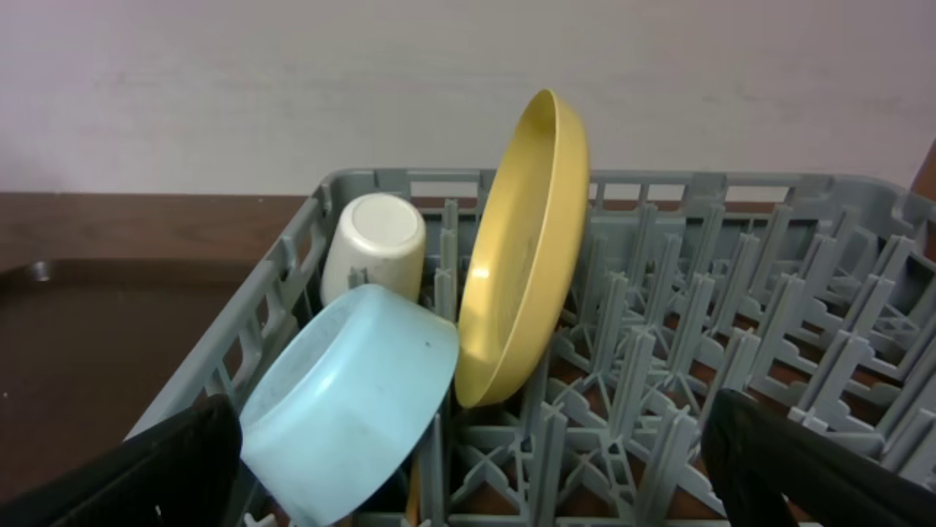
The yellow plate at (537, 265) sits 10.5 centimetres from the gripper's fingertips.
